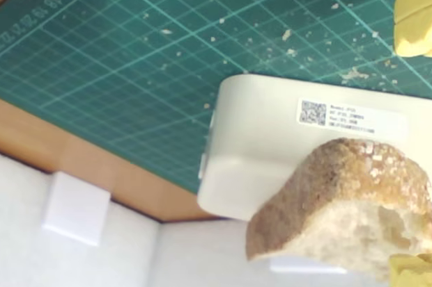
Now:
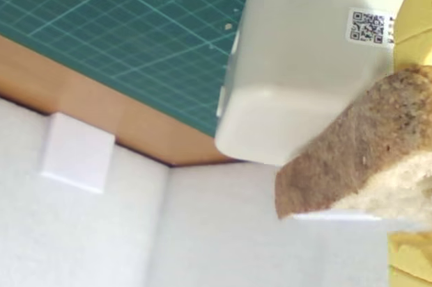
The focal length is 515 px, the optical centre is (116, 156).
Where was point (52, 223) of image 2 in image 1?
[51, 273]
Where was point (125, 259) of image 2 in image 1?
out of view
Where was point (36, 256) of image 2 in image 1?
out of view
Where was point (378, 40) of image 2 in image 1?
[321, 123]
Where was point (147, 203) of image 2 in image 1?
[139, 257]
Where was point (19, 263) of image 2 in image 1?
out of view
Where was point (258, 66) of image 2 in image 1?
[230, 139]
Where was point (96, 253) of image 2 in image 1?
out of view
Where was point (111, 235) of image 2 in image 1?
[105, 286]
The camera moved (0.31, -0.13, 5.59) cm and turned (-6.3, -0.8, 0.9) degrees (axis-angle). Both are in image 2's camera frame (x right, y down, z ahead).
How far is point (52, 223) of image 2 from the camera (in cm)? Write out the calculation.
Match in image 1: (51, 273)
Lens distortion: small
Corrected for the turn = (51, 273) rotated by (6.3, 0.8, -0.9) degrees = (61, 215)
Parallax in x = 61 − 52 = 9 px, too small to triangulate
Estimated depth ≈ 52.6 cm
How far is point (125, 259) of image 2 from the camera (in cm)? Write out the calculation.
Match in image 1: out of view, so can't triangulate
Estimated depth ≈ 57.5 cm
